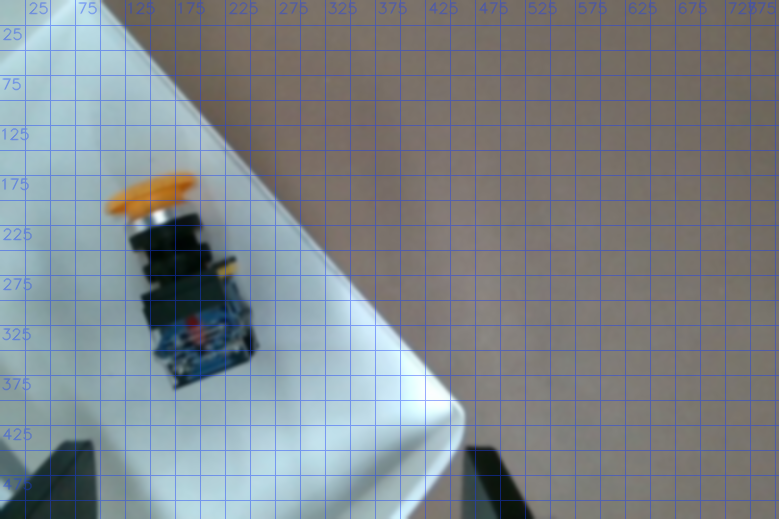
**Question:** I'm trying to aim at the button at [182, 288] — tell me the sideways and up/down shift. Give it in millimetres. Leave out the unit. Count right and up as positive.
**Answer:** -45, 28

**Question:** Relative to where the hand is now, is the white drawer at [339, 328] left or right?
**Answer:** right

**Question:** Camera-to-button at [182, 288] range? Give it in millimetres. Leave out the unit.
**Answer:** 247

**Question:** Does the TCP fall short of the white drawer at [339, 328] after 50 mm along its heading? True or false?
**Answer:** True.

